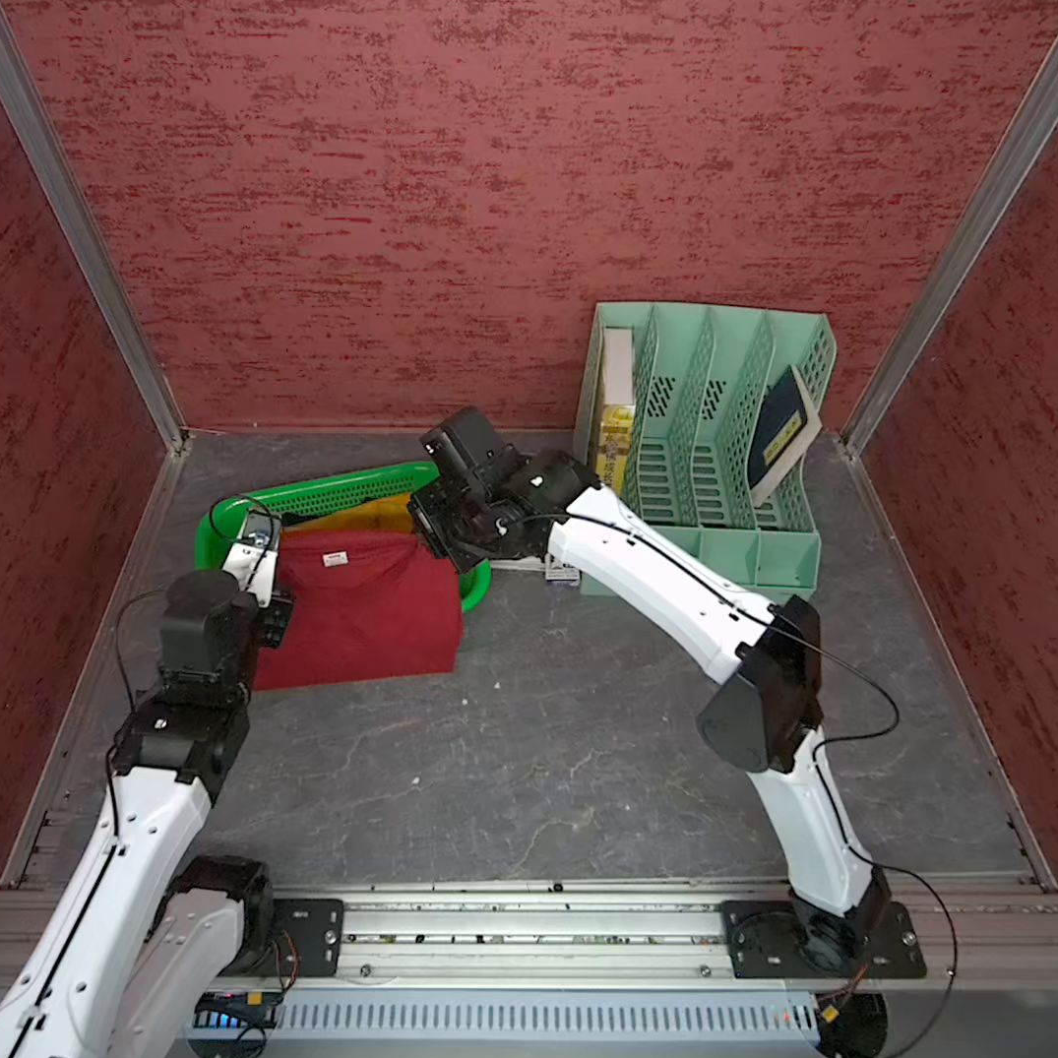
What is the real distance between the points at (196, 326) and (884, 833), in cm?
115.7
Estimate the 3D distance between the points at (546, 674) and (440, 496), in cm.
33.2
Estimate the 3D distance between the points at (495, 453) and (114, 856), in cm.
42.0
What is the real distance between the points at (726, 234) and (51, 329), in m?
0.904
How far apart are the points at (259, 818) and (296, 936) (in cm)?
13.8
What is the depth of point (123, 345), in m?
1.094
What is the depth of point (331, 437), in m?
1.231
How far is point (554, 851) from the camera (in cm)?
81.8
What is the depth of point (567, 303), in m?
1.063
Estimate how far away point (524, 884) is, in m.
0.804
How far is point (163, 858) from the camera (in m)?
0.495
